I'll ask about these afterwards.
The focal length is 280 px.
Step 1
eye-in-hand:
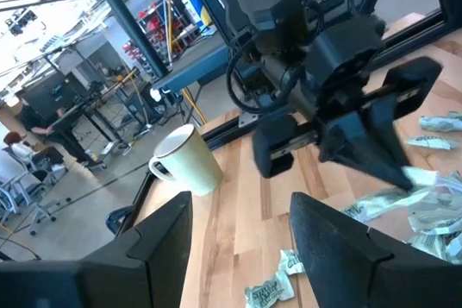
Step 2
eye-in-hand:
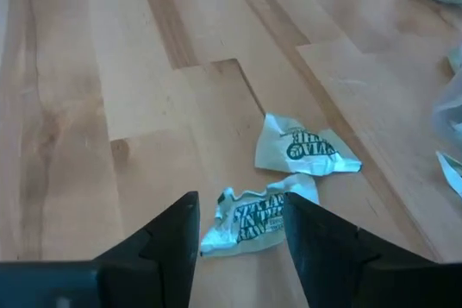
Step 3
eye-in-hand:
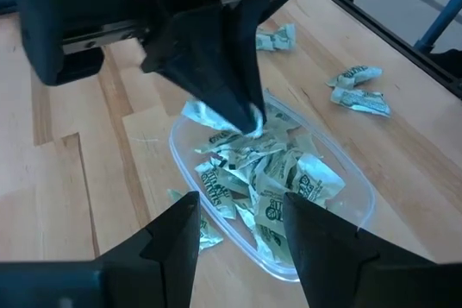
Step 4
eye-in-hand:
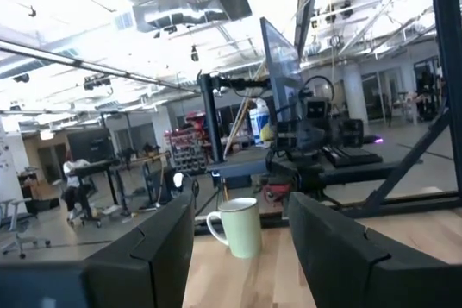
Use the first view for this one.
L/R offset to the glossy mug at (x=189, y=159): Left: 6.0 cm.
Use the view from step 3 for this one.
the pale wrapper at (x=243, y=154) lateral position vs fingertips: Right: 0.9 cm.
